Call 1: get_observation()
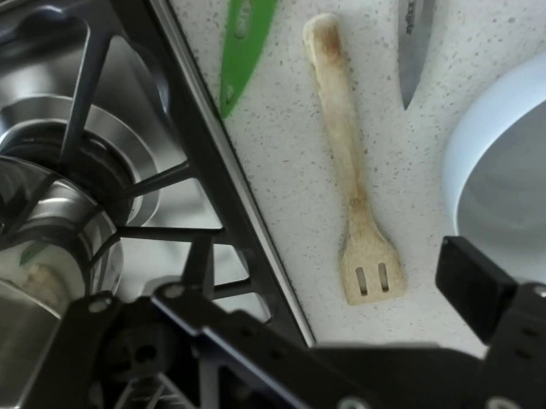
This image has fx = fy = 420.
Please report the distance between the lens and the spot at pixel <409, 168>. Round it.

34 centimeters

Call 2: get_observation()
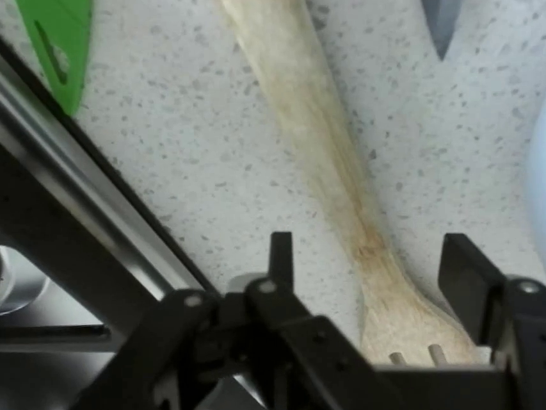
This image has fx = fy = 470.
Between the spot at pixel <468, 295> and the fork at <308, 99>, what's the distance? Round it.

8 centimeters

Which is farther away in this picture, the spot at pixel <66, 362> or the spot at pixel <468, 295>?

The spot at pixel <66, 362>

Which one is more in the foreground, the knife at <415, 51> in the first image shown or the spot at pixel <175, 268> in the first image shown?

The knife at <415, 51> in the first image shown

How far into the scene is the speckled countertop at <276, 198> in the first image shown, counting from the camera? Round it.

36 centimeters

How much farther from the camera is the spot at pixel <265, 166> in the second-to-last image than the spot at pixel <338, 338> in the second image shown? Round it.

24 centimeters

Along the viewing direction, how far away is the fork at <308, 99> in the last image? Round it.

15 centimeters

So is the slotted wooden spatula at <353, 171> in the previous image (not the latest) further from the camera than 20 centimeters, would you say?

Yes

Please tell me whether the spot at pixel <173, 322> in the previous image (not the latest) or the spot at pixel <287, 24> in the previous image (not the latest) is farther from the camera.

The spot at pixel <287, 24> in the previous image (not the latest)

